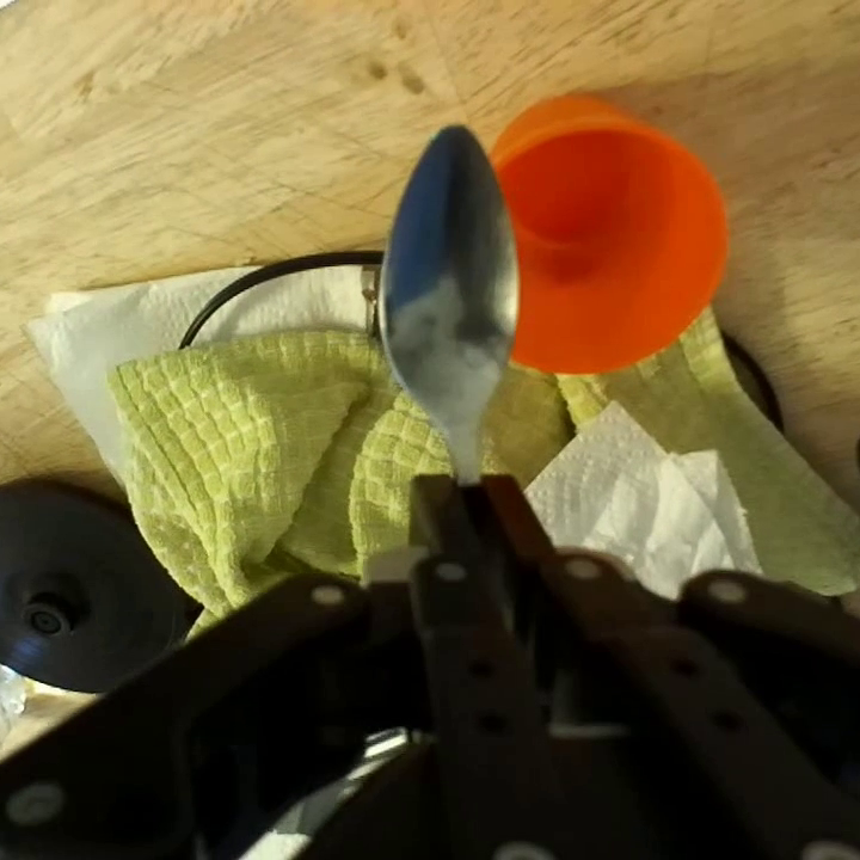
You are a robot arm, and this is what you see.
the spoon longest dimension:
2.1 inches
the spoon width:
1.0 inches
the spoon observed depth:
5.9 inches
